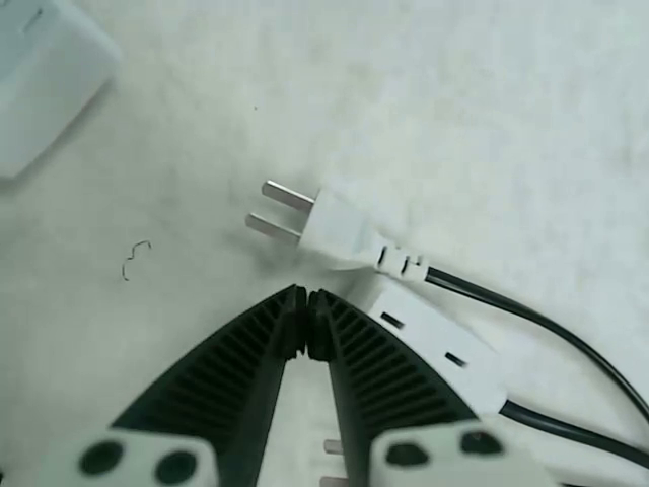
Prompt: Camera distance of the spot at x=445, y=227 in millimeters? Digits only.
Response: 148

Prompt: How far away from the viewer does the spot at x=367, y=254 sit in millimeters? Digits only.
Response: 134

Prompt: Can you tell if the spot at x=624, y=106 is closer to the camera than the spot at x=413, y=379?
Response: No

Prompt: Find the depth of the spot at x=379, y=214. Use millimeters. Digits only.
Response: 147

Prompt: What's the length of the vector from the spot at x=20, y=426 to the spot at x=350, y=95 in millimeters? Digits only.
Response: 149

